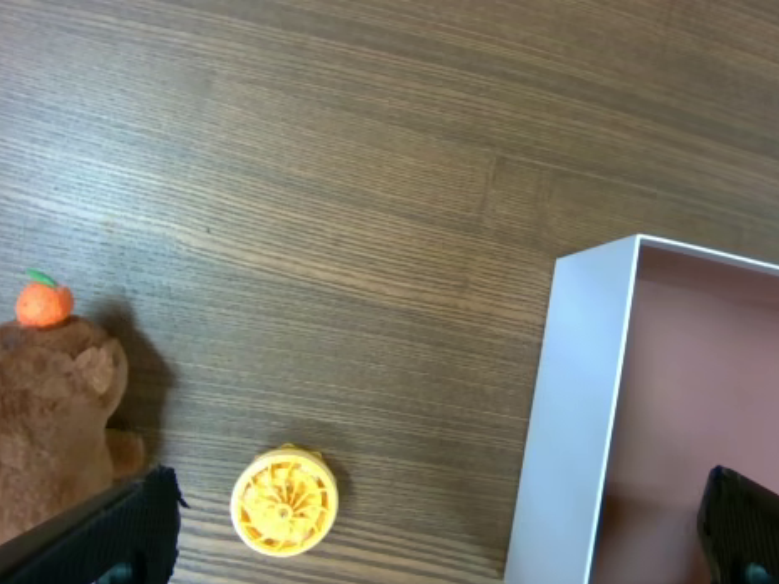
Which is nearer to us in this shot, the brown plush seen at (15,392) or the yellow disc seen at (283,499)?
1: the yellow disc
2: the brown plush

2

Quick check: width of the yellow disc seen at (283,499)?
1: 75 mm
2: 110 mm
3: 51 mm

3

